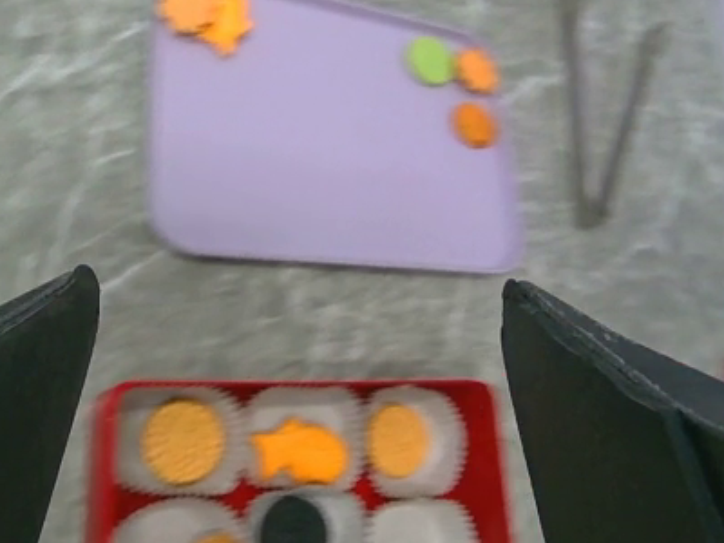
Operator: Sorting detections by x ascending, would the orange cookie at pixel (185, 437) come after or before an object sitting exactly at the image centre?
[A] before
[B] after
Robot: A
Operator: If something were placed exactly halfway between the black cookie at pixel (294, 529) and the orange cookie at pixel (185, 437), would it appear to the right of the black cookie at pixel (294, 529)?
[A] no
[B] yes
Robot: A
